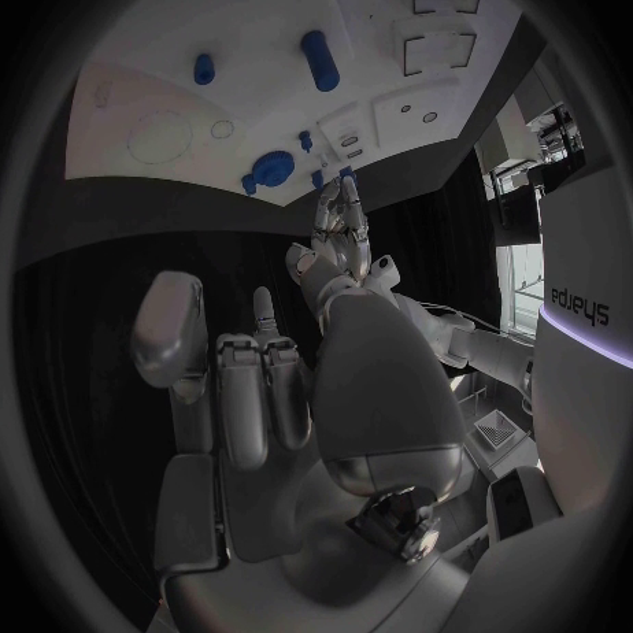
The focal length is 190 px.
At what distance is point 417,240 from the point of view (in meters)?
1.23

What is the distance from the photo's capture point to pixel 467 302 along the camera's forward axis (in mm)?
1183

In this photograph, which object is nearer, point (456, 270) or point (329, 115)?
point (329, 115)

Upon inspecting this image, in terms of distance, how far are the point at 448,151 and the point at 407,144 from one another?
0.473ft

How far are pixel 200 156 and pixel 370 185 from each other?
15.99 inches

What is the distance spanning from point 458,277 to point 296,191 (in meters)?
1.43

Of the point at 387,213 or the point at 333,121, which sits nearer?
the point at 333,121

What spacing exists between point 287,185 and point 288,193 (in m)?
0.04

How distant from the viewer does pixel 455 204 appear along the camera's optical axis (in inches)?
42.91

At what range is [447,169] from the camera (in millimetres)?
371

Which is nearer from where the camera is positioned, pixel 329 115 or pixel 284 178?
pixel 329 115

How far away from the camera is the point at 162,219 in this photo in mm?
225

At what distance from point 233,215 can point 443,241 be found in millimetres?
1449

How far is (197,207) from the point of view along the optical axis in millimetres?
252

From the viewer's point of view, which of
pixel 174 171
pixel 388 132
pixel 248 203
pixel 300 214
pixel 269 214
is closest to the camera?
pixel 174 171

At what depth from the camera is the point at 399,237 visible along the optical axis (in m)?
1.25

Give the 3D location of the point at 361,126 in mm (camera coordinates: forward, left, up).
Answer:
(183, -57, 194)

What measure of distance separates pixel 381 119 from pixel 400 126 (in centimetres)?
4.3

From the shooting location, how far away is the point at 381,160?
302 millimetres

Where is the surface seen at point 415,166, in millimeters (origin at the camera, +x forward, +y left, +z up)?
(347, -239, 287)

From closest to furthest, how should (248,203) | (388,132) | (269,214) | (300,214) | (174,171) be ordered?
(174,171) < (388,132) < (248,203) < (269,214) < (300,214)

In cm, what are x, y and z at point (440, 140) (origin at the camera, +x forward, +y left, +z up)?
(22.7, -22.4, 25.3)

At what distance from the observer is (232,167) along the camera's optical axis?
0.651 feet
